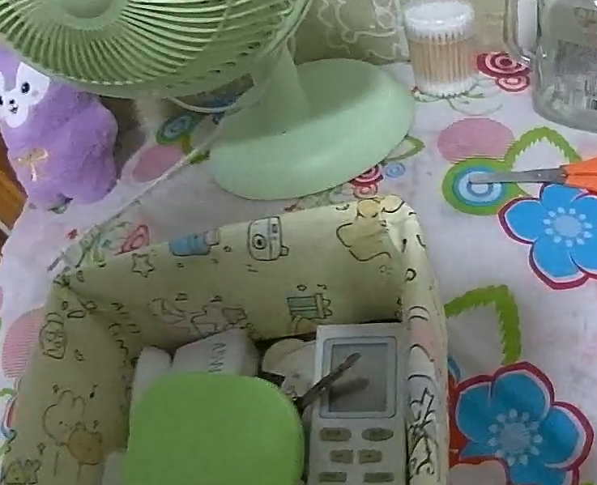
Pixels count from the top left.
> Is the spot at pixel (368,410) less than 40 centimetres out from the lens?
Yep.
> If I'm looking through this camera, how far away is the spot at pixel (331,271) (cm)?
Approximately 22.6 centimetres.
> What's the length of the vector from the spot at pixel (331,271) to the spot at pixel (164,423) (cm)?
Approximately 10.4 centimetres.
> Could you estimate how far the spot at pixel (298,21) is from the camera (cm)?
Approximately 25.3 centimetres.
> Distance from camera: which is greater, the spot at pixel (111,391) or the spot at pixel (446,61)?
The spot at pixel (446,61).
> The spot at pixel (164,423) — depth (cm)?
Approximately 21.5 centimetres.
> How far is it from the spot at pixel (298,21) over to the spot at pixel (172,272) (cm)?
Approximately 14.5 centimetres.
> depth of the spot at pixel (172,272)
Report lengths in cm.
Approximately 23.6 centimetres.
